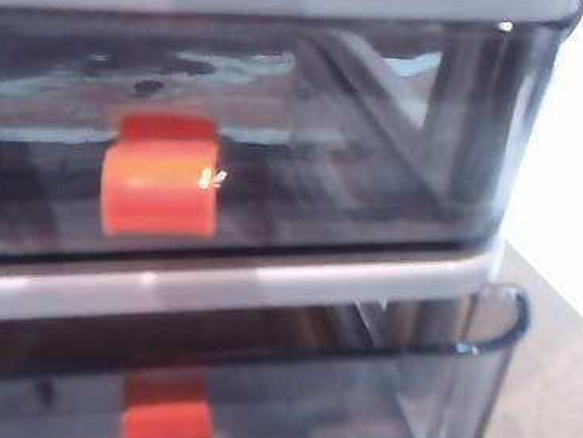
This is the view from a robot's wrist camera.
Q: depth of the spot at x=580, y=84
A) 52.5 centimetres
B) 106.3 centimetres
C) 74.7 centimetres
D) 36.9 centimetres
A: C
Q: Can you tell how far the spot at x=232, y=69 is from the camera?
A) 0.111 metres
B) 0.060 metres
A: A
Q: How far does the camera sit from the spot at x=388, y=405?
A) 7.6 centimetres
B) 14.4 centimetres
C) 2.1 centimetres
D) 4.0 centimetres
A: B
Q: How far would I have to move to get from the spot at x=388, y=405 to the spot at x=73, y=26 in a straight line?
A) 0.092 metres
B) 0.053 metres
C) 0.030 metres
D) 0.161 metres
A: A
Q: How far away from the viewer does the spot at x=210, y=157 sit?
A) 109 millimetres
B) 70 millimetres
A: A
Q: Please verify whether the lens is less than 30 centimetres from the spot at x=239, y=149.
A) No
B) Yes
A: B
